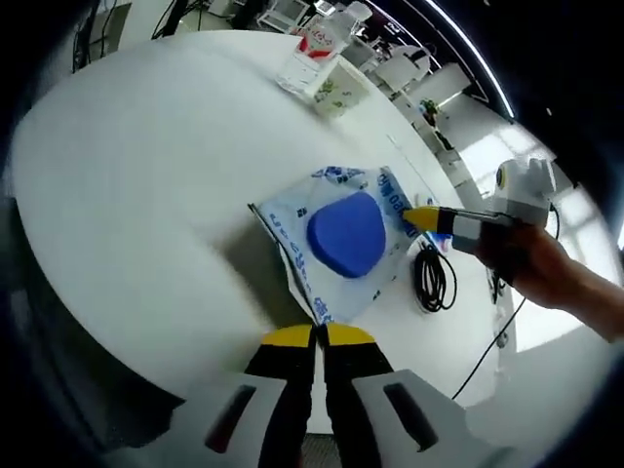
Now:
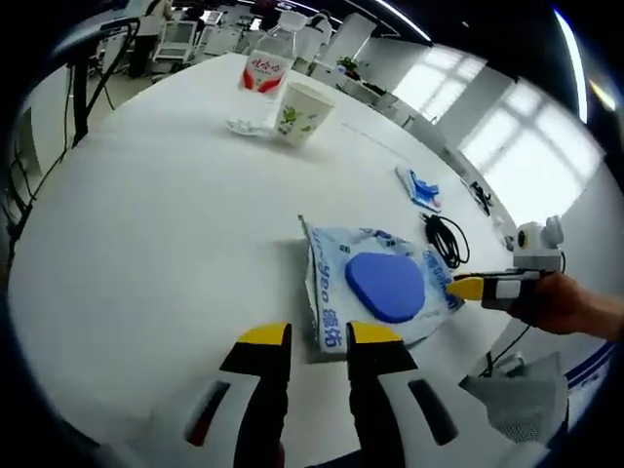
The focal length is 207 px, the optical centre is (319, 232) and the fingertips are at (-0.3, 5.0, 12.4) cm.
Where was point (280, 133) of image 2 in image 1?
[315, 100]
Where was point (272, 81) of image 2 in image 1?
[322, 51]
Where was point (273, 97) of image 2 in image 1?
[320, 69]
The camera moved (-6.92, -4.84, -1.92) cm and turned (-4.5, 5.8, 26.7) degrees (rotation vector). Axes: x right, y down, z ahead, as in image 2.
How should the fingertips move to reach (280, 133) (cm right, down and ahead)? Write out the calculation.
Same point in image 1: (315, 100)
Lens distortion: too large to triangulate
Estimated depth ≈ 25.9 cm
Right of the camera ≈ -5.4 cm
Down from the camera ≈ -13.7 cm
Offset = (right, down, depth) - fingertips = (-5.4, -13.7, 25.9) - (-0.3, 5.0, 12.4) = (-5.1, -18.7, 13.5) cm
Between the fingers? no
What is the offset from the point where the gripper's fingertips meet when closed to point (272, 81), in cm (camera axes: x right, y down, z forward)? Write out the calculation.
Same point in image 1: (322, 51)
Lens distortion: too large to triangulate
Estimated depth ≈ 18.8 cm
Right of the camera ≈ -5.4 cm
Down from the camera ≈ -17.5 cm
Offset = (right, down, depth) - fingertips = (-5.4, -17.5, 18.8) - (-0.3, 5.0, 12.4) = (-5.1, -22.5, 6.4) cm
Between the fingers? no
